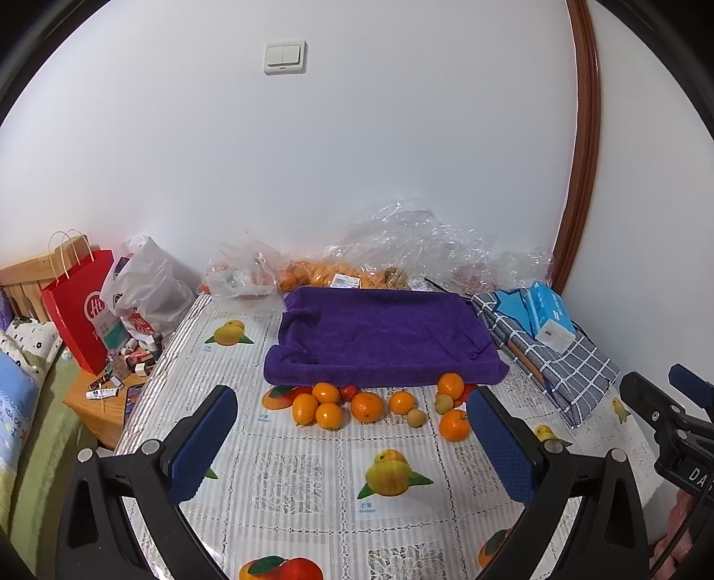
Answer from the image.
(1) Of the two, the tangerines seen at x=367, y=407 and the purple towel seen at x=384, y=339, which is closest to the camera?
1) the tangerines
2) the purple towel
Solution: 1)
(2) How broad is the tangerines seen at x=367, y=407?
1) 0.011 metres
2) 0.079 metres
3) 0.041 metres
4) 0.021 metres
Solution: 3)
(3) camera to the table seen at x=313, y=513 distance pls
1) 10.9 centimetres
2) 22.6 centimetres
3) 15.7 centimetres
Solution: 2)
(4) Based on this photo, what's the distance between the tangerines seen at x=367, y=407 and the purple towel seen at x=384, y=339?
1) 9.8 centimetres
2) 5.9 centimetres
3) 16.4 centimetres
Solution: 3)
